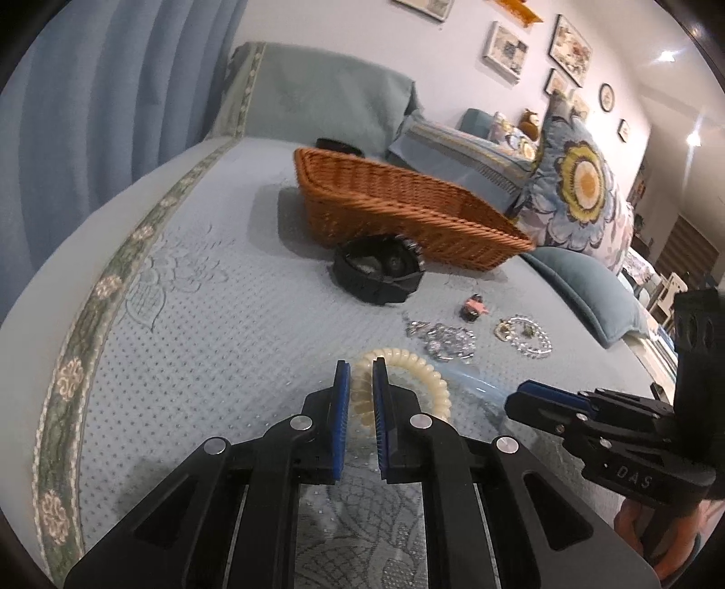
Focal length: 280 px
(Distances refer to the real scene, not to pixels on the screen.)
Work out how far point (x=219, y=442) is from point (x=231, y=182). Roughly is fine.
38 centimetres
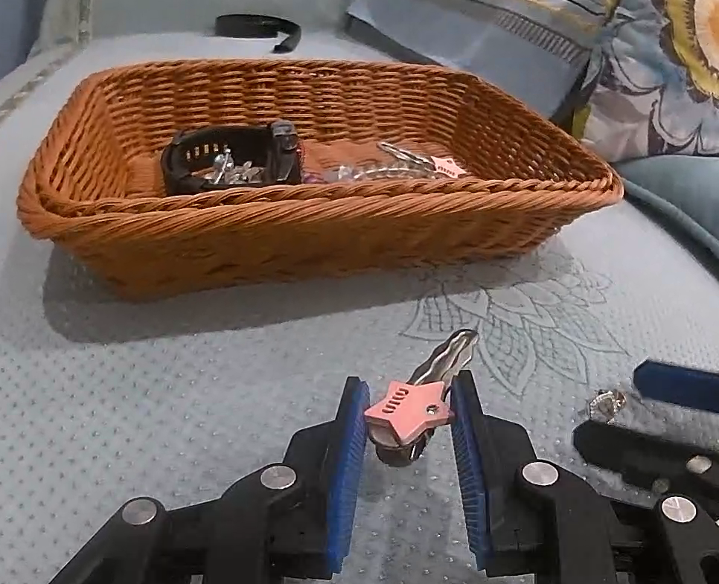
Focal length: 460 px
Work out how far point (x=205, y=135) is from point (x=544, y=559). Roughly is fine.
21 centimetres
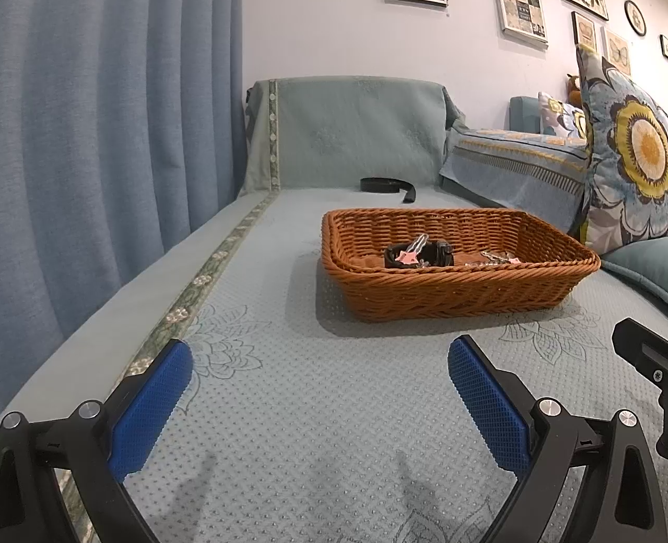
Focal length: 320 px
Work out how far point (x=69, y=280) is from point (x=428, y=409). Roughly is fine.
48 centimetres
